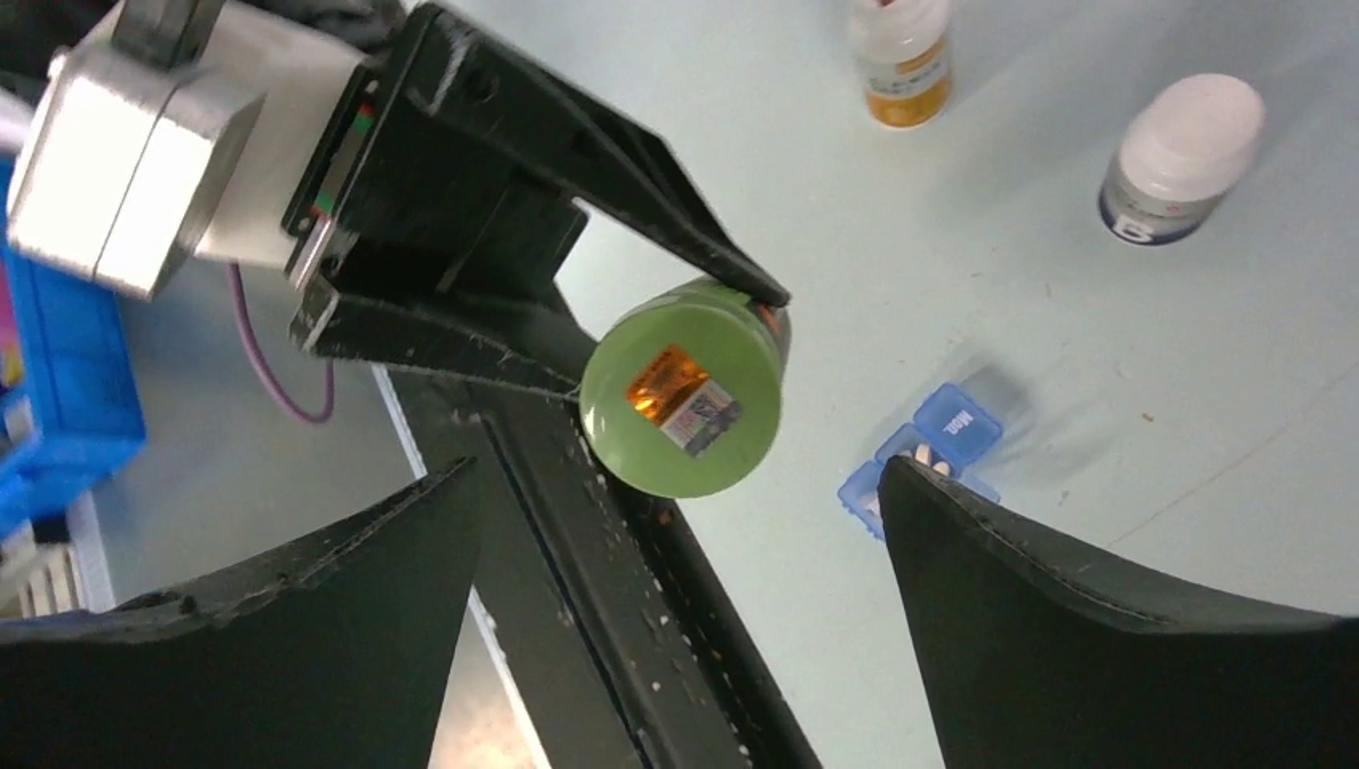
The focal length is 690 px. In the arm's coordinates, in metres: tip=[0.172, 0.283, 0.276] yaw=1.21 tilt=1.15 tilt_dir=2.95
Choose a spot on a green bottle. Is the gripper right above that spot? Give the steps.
Green bottle: pixel (681, 385)
Where the gripper would land: (717, 476)
Offset right in the image ≈ -0.005 m
Offset up in the image ≈ 0.021 m
Image right, in the arm's axes = (cos(yaw), sin(yaw)) = (cos(1.21), sin(1.21)) = (0.353, 0.936)
Image up, in the arm's axes = (-sin(yaw), cos(yaw)) = (-0.936, 0.353)
Move = offset right · image right + offset up · image up = -0.005 · (0.353, 0.936) + 0.021 · (-0.936, 0.353) = (-0.021, 0.003) m
Goal = tip + move = (0.172, 0.283) + (-0.021, 0.003) = (0.151, 0.286) m
Length of the move = √((-0.021)² + 0.003²) = 0.021 m
Lined up (within 0.02 m)? 0.021 ≥ 0.02, so no
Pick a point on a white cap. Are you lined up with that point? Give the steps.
White cap: pixel (1186, 152)
Where the gripper would land: (717, 476)
Offset right in the image ≈ 0.156 m
Offset up in the image ≈ 0.140 m
Image right, in the arm's axes = (cos(yaw), sin(yaw)) = (cos(1.21), sin(1.21)) = (0.353, 0.936)
Image up, in the arm's axes = (-sin(yaw), cos(yaw)) = (-0.936, 0.353)
Move = offset right · image right + offset up · image up = 0.156 · (0.353, 0.936) + 0.140 · (-0.936, 0.353) = (-0.076, 0.195) m
Goal = tip + move = (0.172, 0.283) + (-0.076, 0.195) = (0.096, 0.478) m
Length of the move = √((-0.076)² + 0.195²) = 0.209 m
Lined up (within 0.02 m)? 0.209 ≥ 0.02, so no
